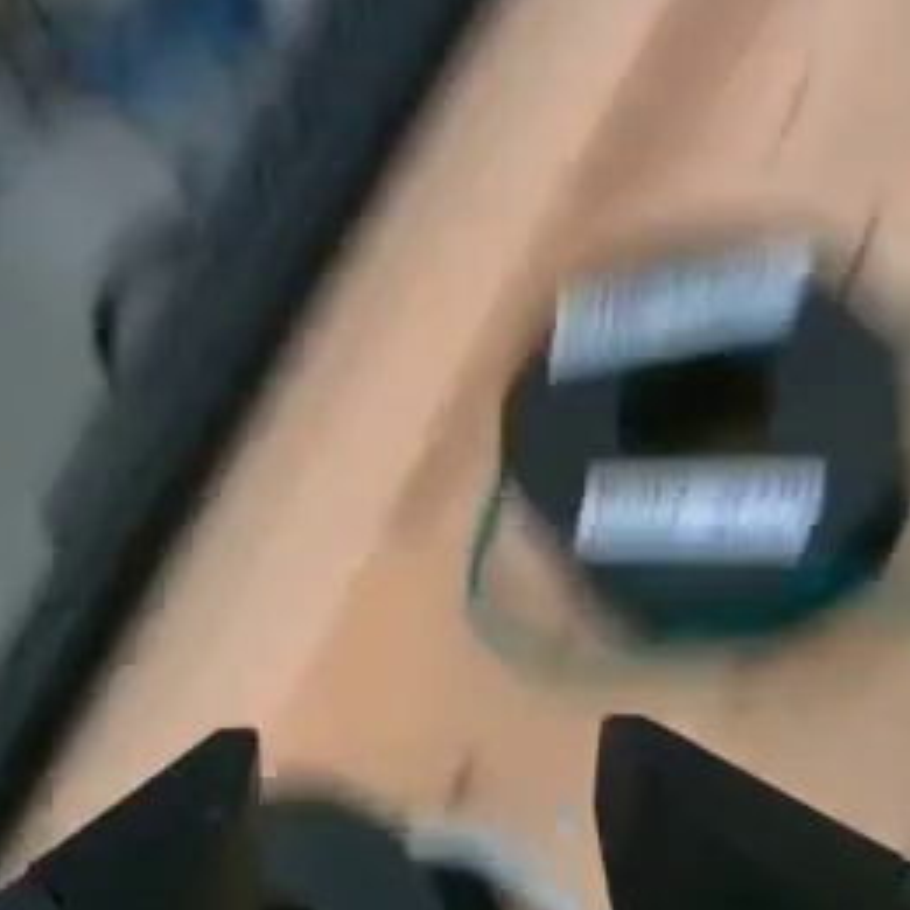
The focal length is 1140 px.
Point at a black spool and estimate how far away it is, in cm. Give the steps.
Location: (778, 404)
Edge pixels: (538, 516), (906, 415)
Span in the image = sqrt((906 - 538)^2 + (516 - 415)^2) = 382 px
Real span: about 5.8 cm
Depth = focal length * real span / span in the image = 1140 * 5.8 / 382 = 17.3 cm
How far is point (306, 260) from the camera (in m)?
0.29
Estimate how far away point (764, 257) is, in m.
0.19
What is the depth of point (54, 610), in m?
0.28
